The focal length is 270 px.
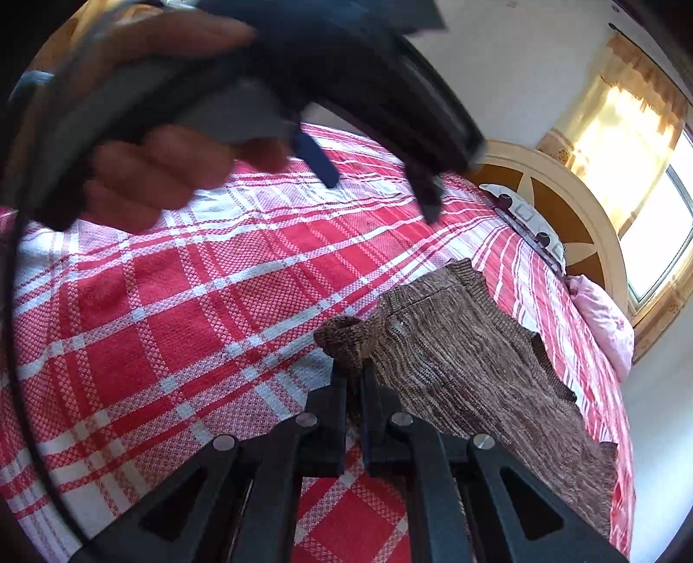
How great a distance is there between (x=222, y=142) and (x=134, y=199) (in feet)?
0.117

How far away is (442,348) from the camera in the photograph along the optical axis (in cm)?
17.9

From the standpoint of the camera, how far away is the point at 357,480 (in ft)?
0.341

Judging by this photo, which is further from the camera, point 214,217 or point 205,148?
point 214,217

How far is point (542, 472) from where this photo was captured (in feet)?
0.445

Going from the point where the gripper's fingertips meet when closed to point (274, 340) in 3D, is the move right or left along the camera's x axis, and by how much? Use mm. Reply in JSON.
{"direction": "left", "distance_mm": 41}

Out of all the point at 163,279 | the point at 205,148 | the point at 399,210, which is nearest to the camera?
the point at 205,148

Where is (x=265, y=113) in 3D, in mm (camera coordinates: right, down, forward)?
(-29, -65, 74)

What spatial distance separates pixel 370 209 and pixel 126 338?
0.304m

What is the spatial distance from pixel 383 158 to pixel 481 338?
1.907 ft

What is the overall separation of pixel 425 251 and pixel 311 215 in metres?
0.146

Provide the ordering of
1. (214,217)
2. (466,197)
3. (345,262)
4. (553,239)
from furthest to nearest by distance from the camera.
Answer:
(553,239), (466,197), (345,262), (214,217)

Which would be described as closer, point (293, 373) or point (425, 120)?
point (425, 120)

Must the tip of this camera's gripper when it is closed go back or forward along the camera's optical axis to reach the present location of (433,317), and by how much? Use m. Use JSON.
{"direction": "forward", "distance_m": 0.066}

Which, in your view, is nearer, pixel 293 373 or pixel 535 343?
pixel 293 373

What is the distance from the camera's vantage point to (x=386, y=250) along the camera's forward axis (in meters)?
0.272

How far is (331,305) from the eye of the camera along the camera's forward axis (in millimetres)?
179

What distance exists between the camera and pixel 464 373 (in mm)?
174

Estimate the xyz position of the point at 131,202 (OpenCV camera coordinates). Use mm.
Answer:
(-72, -32, 62)

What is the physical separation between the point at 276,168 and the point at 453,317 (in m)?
0.178

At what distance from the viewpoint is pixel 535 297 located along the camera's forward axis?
0.518 m

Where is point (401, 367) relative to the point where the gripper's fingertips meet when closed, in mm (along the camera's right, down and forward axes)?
(30, 4, 24)

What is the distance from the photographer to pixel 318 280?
0.190 m

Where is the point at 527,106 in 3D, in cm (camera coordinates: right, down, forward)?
(115.7, -124.8, 109.4)

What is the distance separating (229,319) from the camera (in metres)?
0.133

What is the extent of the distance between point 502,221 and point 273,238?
1.238 m

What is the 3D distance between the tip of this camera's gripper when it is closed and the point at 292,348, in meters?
0.035
